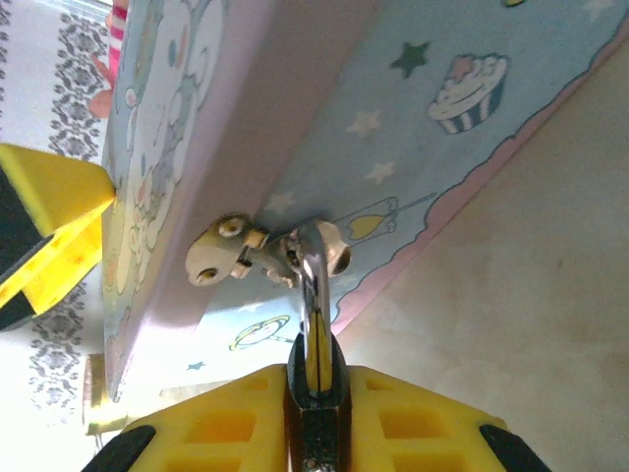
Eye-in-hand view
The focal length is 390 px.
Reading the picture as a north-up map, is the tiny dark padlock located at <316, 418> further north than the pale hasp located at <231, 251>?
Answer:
No
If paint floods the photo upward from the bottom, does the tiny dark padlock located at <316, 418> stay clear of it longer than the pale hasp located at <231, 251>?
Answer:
No
